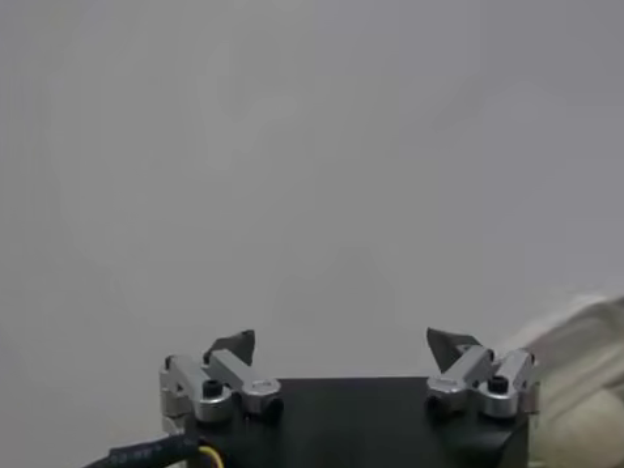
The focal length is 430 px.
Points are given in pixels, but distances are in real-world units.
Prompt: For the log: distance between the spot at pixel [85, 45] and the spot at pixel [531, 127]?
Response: 62.9 cm.

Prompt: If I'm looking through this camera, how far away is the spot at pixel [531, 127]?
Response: 58.0 cm.

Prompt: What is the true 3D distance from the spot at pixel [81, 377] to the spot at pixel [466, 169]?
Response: 60.1 cm.

